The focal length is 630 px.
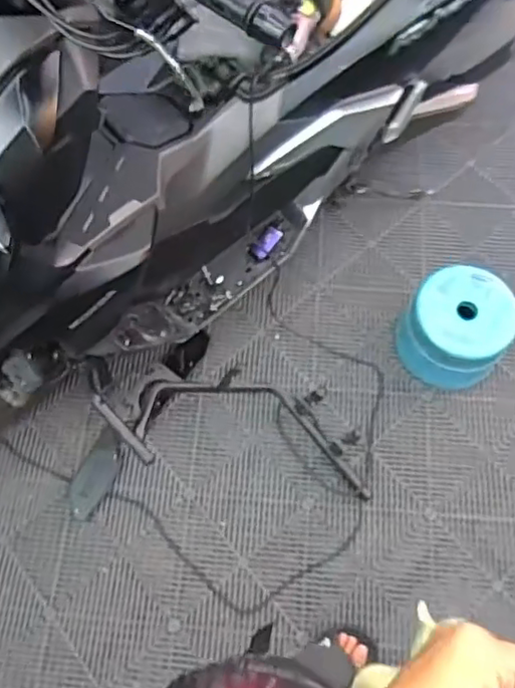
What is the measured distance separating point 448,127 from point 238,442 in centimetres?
111.0

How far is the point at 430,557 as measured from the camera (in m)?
1.461

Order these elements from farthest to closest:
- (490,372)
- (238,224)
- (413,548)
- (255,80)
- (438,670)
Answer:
(490,372) > (413,548) > (238,224) > (255,80) > (438,670)

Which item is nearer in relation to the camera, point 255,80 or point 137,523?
point 255,80

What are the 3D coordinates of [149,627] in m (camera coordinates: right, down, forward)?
(-0.241, 0.627, 1.441)

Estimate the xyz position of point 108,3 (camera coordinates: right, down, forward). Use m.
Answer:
(-0.150, -0.345, 0.621)

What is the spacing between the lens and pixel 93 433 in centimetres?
157.5

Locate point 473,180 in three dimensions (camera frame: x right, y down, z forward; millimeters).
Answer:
(644, -490, 1880)

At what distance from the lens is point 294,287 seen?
1730mm

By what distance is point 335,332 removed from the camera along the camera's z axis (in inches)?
65.06

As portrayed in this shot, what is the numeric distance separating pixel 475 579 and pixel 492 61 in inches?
45.97

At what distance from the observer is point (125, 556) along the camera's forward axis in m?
1.493

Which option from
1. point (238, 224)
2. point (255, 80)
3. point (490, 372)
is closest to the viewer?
point (255, 80)

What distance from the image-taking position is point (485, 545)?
1.474 m

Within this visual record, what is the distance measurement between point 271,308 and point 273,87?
0.666 m

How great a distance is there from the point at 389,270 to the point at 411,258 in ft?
0.233

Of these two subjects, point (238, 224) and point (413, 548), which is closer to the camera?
point (238, 224)

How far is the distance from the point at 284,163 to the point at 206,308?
0.365 metres

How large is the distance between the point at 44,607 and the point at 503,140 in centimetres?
178.2

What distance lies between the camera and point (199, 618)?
4.736 ft

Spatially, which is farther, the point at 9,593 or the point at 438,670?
the point at 9,593

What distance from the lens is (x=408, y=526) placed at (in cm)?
148.4

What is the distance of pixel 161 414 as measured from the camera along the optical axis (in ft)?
5.197
